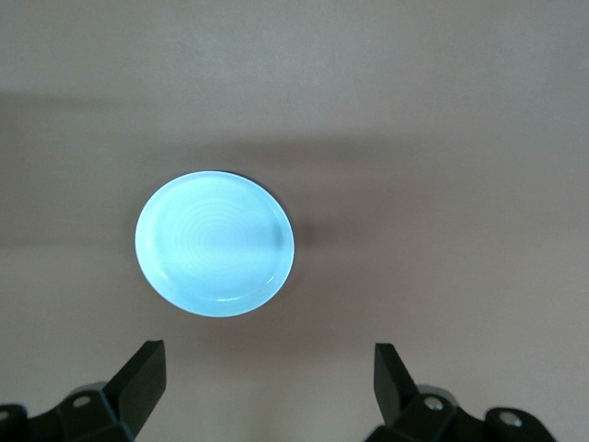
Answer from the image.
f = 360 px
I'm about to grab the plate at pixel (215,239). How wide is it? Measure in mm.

Roughly 188 millimeters.

